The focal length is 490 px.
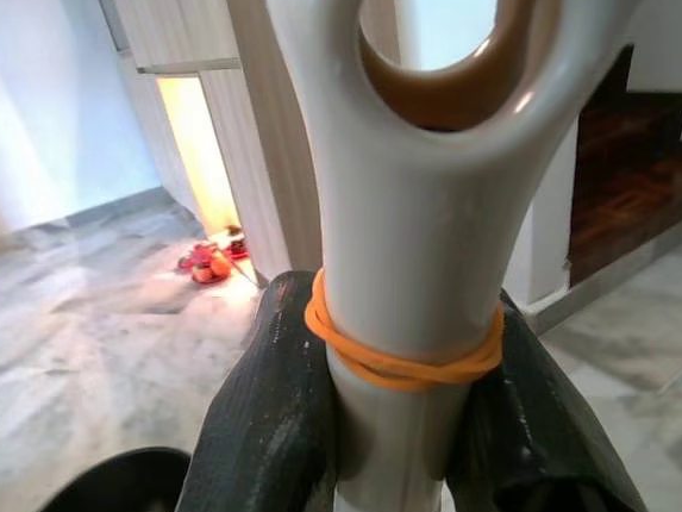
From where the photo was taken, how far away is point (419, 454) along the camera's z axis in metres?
0.068

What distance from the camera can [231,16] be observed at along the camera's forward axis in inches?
40.43

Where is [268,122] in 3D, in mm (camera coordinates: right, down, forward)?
(-169, -312, 1136)

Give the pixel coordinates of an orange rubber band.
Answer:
(399, 356)

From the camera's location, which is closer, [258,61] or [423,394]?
[423,394]

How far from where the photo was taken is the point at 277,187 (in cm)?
120.2

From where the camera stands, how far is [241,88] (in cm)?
112.8

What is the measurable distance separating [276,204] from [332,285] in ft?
3.859

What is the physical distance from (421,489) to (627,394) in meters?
1.141

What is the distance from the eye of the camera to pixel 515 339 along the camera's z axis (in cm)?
7.1

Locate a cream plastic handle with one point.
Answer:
(411, 287)

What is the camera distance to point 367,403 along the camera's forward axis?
62 mm

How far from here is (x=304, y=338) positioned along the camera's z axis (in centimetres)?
6.7

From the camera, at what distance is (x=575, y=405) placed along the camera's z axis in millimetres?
63

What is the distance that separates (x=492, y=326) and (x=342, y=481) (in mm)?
36

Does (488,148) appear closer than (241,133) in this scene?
Yes

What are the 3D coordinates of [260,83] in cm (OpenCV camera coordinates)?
(-18.2, -38.7, 109.7)

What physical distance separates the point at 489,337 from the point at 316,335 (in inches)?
0.91
